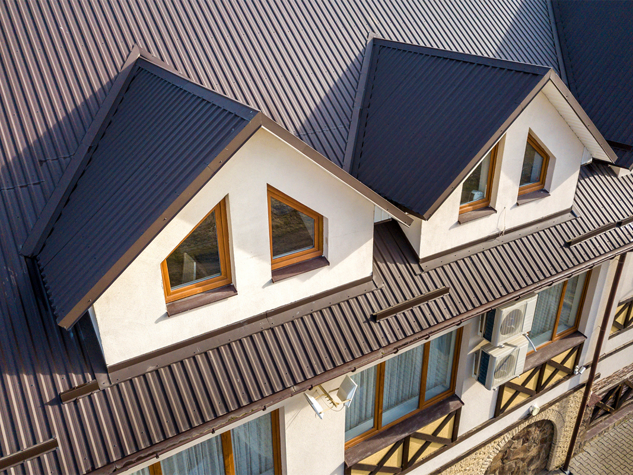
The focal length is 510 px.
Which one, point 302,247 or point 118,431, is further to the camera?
point 302,247

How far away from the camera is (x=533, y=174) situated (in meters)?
8.91

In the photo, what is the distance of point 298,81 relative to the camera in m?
8.42

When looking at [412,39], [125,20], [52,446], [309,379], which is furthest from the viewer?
[412,39]

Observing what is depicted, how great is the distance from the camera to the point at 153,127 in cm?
621

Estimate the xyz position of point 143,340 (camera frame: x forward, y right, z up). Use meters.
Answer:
(5.86, -1.98, -1.18)

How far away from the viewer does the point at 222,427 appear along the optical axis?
6378 millimetres

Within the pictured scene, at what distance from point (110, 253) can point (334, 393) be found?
3.97 meters

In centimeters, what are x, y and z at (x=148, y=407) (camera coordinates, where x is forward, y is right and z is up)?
(573, -189, -191)

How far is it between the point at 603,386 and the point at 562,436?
83.1 inches

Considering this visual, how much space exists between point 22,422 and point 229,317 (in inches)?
94.3

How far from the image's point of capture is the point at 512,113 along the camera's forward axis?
699 cm

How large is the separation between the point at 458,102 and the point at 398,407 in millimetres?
5395

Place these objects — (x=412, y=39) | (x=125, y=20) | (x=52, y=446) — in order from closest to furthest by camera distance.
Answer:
(x=52, y=446), (x=125, y=20), (x=412, y=39)

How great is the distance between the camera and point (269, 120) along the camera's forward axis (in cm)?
529

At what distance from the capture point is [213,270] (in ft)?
20.4

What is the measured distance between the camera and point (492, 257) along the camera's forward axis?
8.50 metres

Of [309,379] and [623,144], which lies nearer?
[309,379]

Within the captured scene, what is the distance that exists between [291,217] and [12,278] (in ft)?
10.9

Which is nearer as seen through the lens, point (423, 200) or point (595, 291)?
point (423, 200)

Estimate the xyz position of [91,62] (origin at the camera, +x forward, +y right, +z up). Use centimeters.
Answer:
(730, -322, 250)

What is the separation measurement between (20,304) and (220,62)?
15.1ft

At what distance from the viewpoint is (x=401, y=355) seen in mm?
8717
